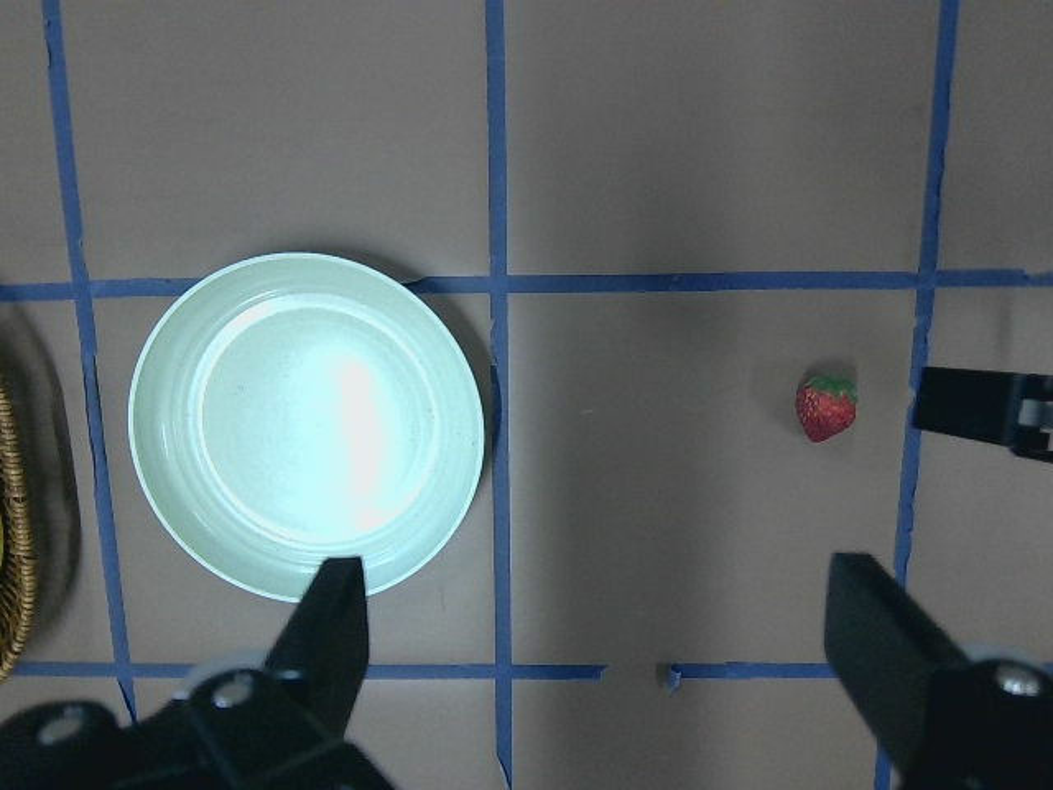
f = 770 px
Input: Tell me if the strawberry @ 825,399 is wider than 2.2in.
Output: No.
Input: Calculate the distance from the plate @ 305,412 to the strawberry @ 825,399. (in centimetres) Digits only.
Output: 28.8
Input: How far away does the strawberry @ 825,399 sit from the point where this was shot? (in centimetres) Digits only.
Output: 41.1
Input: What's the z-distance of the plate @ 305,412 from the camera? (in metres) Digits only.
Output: 0.440
